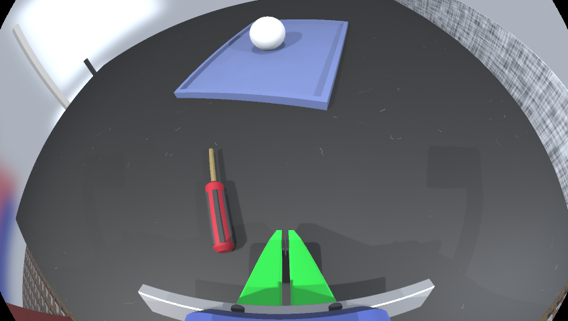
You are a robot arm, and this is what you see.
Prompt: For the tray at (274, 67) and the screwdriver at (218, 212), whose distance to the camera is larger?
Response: the tray

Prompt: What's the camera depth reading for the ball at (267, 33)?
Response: ~23.9 cm

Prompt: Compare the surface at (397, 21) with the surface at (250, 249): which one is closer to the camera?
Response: the surface at (250, 249)

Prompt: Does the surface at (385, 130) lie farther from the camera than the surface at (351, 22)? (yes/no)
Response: no

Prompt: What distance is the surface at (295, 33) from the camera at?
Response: ~31.2 cm

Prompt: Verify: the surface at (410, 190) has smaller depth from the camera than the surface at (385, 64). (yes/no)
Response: yes

